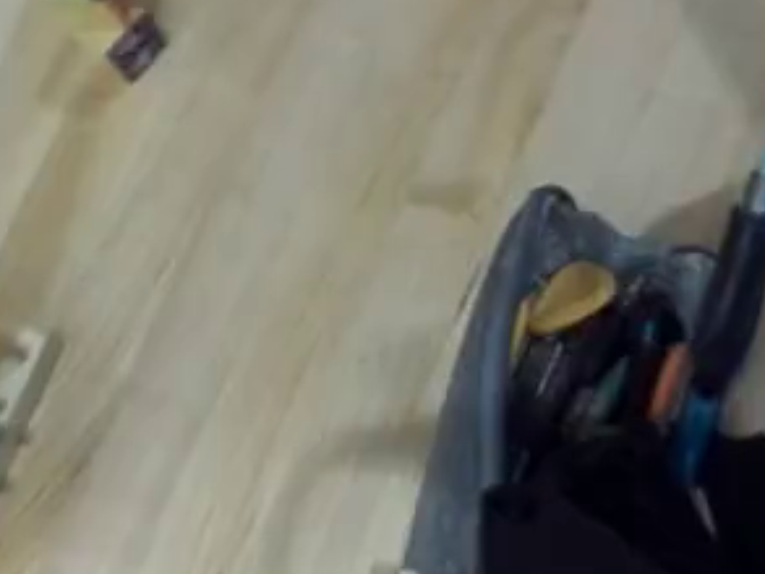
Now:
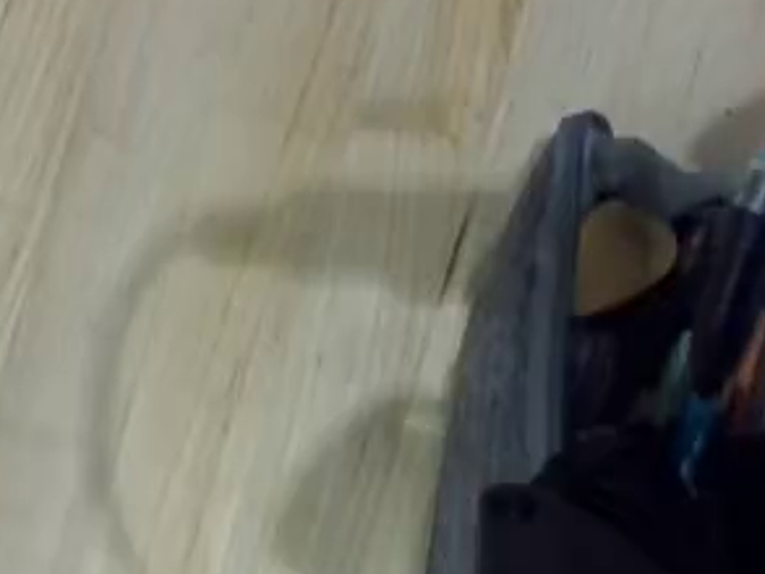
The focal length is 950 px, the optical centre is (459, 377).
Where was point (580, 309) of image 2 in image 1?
[537, 327]
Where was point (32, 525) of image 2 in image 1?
[142, 460]
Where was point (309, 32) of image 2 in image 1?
[384, 138]
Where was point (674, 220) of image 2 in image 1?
[618, 273]
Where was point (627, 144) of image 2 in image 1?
[589, 216]
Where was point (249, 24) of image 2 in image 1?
[344, 130]
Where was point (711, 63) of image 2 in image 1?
[662, 178]
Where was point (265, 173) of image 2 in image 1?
[341, 228]
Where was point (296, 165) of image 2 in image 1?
[363, 225]
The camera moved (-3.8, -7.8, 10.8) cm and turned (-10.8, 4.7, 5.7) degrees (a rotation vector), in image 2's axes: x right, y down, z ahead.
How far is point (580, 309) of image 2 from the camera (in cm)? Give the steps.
Same point in image 1: (537, 327)
Lens distortion: small
With the camera's turn undone = (537, 327) rotated by (10.8, -4.7, -5.7) degrees = (445, 140)
Shift in y = 140 - 309 = -169 px
Pixels from centre = 140 - 377 = -237 px
Depth = (focal length × move down - pixels from centre × move ahead) / shift = (950 × (-7.8) - (-237) × 10.8) / (-169) = (-7410 - (-2559.6)) / (-169) = -4850.4 / (-169) = 28.7 cm
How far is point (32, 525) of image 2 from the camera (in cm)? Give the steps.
Same point in image 1: (142, 460)
Lens distortion: small
With the camera's turn undone = (142, 460) rotated by (10.8, -4.7, -5.7) degrees = (55, 316)
Shift in y = 316 - 525 = -209 px
Pixels from centre = 316 - 377 = -61 px
Depth = (focal length × move down - pixels from centre × move ahead) / shift = (950 × (-7.8) - (-61) × 10.8) / (-209) = (-7410 - (-658.8)) / (-209) = -6751.2 / (-209) = 32.3 cm
